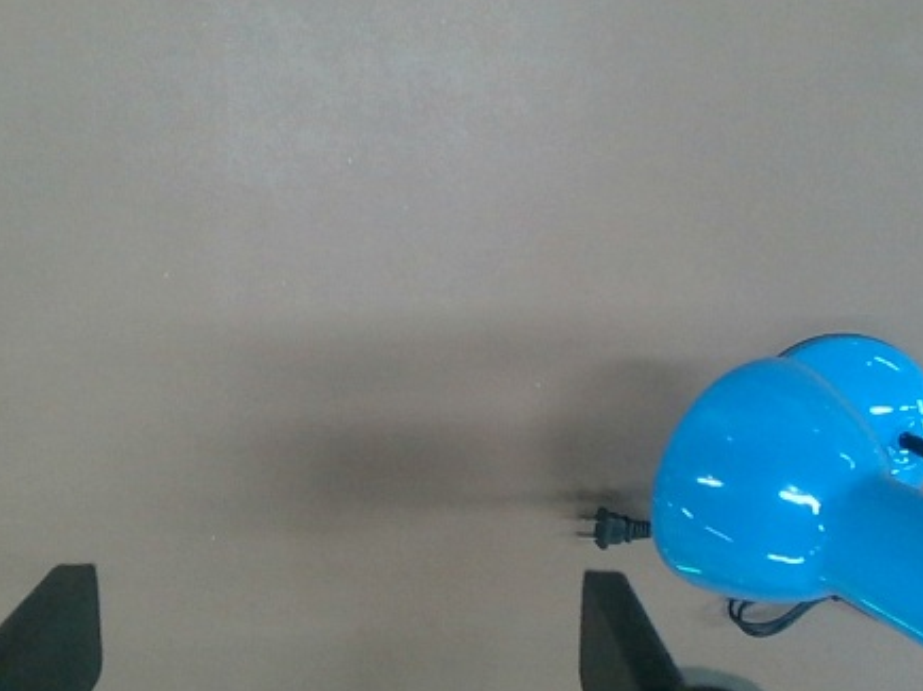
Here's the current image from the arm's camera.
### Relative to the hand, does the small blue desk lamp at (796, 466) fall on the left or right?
right

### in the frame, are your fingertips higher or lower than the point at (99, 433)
lower

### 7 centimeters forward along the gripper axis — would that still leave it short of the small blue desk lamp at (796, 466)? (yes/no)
yes

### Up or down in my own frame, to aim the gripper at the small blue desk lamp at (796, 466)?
down

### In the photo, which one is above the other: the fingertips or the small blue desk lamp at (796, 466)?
the small blue desk lamp at (796, 466)

